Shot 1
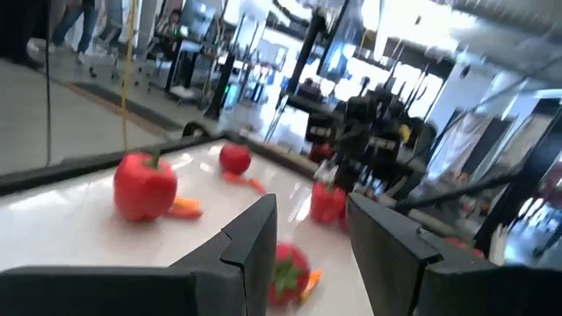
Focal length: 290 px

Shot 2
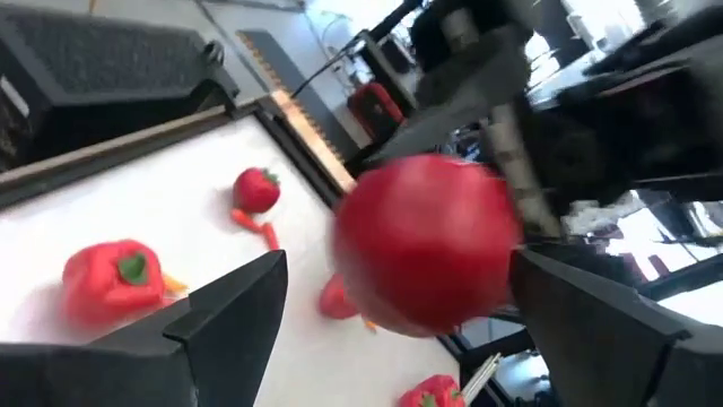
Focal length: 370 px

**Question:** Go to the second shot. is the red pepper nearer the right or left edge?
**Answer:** left

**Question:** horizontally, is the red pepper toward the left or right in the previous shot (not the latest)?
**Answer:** left

